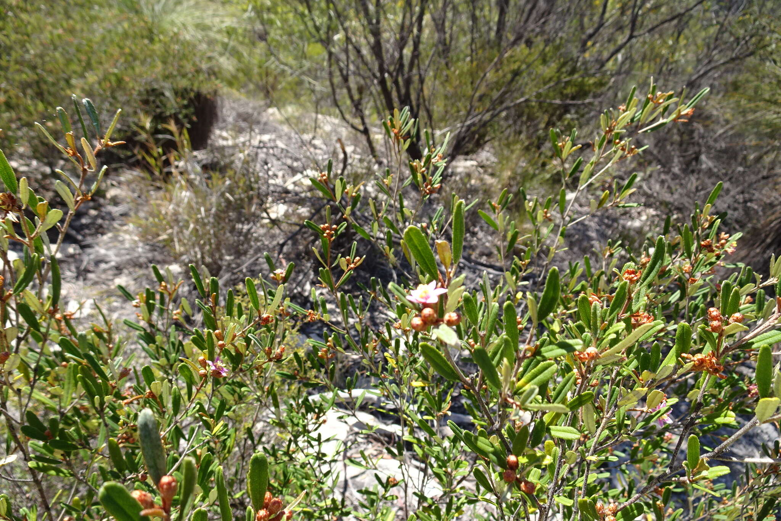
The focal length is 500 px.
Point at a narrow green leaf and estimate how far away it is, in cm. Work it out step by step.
Position in the image: (151, 445)
Opposite edges: (144, 408), (158, 482)
Size in pixels = sqrt((158 - 144)**2 + (482 - 408)**2) = 75 px
Physical size ~ 3.9 cm
Distance = focal length * physical size / size in pixels = 500 * 3.9 / 75 = 26.0 cm
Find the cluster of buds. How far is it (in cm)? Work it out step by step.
Position in the image: (433, 320)
Opposite edges: (409, 321), (460, 317)
Size in pixels = sqrt((460 - 409)**2 + (321 - 317)**2) = 51 px
Physical size ~ 2.8 cm
Distance = focal length * physical size / size in pixels = 500 * 2.8 / 51 = 27.5 cm
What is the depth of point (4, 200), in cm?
39.2
